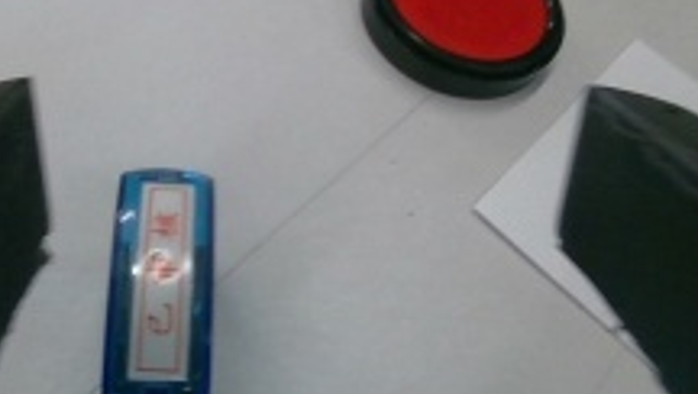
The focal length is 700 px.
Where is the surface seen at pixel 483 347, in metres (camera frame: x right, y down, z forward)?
(0.035, 0.041, 0.197)

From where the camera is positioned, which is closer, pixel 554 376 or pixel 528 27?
pixel 554 376

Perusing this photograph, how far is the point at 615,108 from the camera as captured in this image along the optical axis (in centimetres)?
9.6

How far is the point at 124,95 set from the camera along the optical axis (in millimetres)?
206

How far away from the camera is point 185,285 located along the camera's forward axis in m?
0.13

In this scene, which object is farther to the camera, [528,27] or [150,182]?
[528,27]

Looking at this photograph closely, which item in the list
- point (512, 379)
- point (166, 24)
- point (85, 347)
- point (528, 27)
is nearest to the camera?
point (85, 347)

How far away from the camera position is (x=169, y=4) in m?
0.23

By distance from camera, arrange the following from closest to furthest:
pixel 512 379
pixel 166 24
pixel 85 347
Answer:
1. pixel 85 347
2. pixel 512 379
3. pixel 166 24

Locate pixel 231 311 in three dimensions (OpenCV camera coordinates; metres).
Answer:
(-0.031, 0.030, 0.183)

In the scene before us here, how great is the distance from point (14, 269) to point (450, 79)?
0.17 m

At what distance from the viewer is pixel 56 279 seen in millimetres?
175

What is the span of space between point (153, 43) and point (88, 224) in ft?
0.22

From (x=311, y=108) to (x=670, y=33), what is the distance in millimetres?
145

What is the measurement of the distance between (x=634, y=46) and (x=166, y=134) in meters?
0.17

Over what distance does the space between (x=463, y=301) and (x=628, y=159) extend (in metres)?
0.12

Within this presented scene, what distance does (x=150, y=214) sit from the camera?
134 millimetres

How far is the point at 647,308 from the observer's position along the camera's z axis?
9.0 centimetres

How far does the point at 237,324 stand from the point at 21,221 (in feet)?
0.32

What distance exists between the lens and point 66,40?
0.21 meters

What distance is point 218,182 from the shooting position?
20.0cm

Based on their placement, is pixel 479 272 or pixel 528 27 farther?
pixel 528 27

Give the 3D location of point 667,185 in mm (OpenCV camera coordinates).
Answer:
(36, -1, 85)
